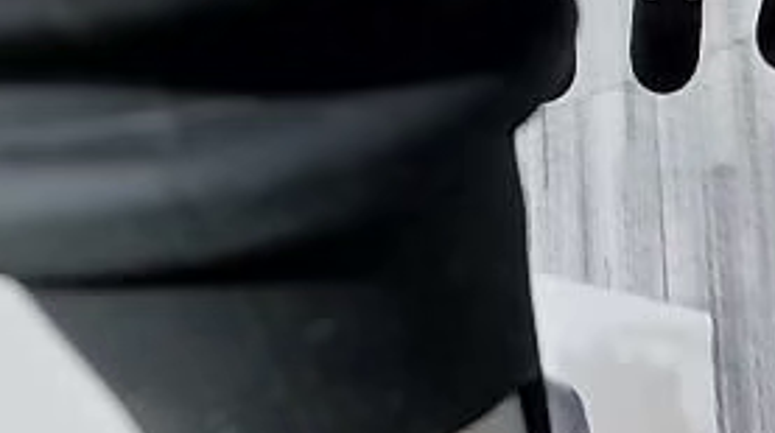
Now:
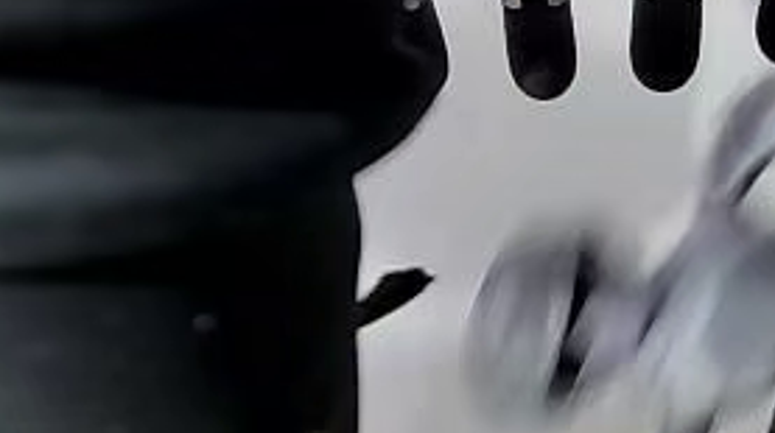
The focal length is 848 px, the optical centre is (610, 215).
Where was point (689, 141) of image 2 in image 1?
out of view
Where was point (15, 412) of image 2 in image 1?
on the gripper
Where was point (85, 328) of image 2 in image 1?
on the gripper
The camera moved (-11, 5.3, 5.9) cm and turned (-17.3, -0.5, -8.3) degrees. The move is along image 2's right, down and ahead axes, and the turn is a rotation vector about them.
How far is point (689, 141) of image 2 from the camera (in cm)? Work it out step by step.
Match in image 1: out of view, so can't triangulate
Depth by eye ≈ 37.6 cm
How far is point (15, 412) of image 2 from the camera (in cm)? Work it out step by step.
Match in image 1: it moves with the camera, so can't triangulate
Depth by eye ≈ 5.7 cm
